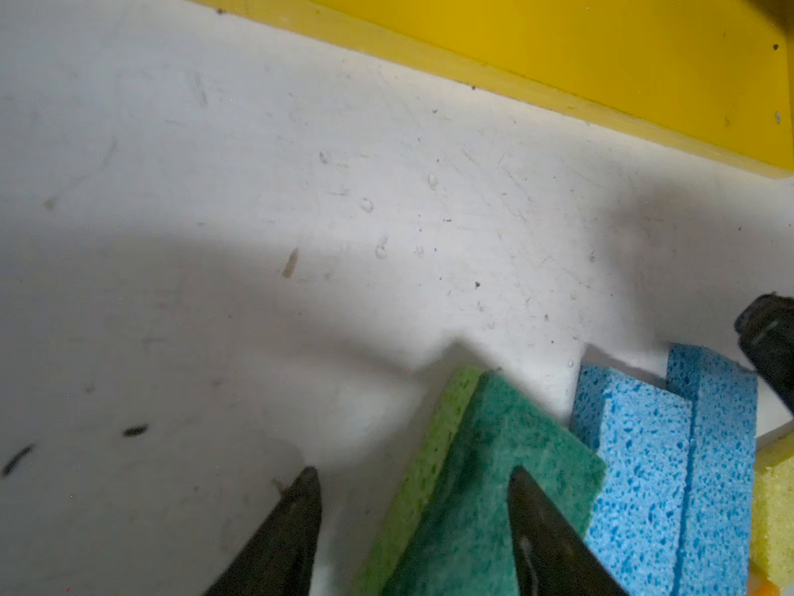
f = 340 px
the blue sponge located at <629, 418> ahead of fingertips along the gripper's axis = 5 centimetres.
the green sponge located at <458, 557> relative to gripper = Right 2 centimetres, down 3 centimetres and back 0 centimetres.
the blue sponge located at <629, 418> left-right offset from the fingertips = Right 10 centimetres.
